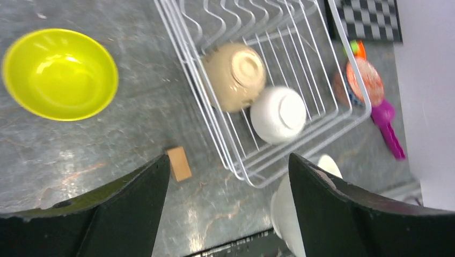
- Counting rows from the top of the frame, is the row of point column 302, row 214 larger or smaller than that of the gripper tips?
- Larger.
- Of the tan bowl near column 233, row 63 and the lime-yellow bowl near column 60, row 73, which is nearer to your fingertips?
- The tan bowl.
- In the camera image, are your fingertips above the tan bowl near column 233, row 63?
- No.
